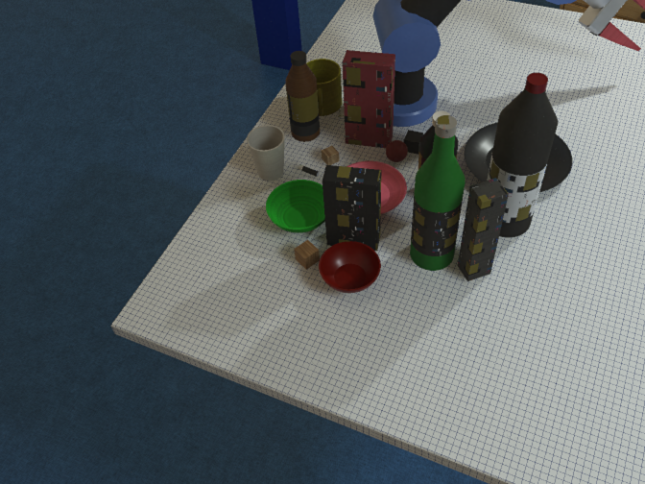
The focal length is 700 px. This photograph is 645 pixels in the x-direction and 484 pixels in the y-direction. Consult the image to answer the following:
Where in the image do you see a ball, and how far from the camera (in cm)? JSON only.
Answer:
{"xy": [396, 151], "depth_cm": 134.6}

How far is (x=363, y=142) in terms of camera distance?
4.613 feet

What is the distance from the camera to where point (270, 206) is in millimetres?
1283

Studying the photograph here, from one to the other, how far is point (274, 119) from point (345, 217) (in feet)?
1.28

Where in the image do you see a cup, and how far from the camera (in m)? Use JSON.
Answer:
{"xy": [271, 158], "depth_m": 1.309}

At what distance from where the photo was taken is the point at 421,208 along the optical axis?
110.3 centimetres

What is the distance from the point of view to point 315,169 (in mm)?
1379

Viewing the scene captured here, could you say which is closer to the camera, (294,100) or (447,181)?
(447,181)

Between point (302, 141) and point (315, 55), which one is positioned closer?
point (302, 141)

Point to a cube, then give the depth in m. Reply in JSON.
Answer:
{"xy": [330, 156], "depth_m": 1.364}

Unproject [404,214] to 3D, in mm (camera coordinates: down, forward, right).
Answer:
(-50, 1292, 151)

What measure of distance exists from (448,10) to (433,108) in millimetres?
218

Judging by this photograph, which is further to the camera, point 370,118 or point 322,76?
point 322,76

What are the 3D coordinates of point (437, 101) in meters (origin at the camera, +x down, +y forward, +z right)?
(-0.291, 1.453, 0.236)

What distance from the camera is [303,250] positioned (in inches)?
47.72

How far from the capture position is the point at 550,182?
1.30 meters

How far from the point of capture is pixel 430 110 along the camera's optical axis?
4.707 feet

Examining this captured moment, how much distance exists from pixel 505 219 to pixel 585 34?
647 millimetres

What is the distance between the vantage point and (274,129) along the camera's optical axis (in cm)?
133.2

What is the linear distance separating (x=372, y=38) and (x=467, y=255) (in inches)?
27.87

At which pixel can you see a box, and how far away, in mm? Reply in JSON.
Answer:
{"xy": [482, 229], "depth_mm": 1087}
